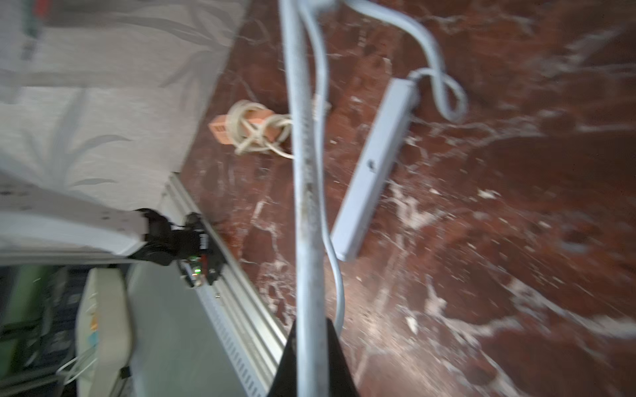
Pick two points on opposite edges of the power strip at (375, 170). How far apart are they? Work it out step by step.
Physical size ≈ 4.5 cm
Endpoints: (357, 163), (388, 175)
Apparent size = √((388 - 357)² + (175 - 163)²) = 33 px
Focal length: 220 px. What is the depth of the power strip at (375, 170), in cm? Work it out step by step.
Depth = focal length × physical size / apparent size = 220 × 4.5 / 33 = 30.0 cm
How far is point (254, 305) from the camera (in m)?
0.417
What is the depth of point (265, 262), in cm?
42.0
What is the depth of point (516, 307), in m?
0.216
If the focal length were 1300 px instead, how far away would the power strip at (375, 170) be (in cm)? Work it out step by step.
Depth = focal length × physical size / apparent size = 1300 × 4.5 / 33 = 177.3 cm
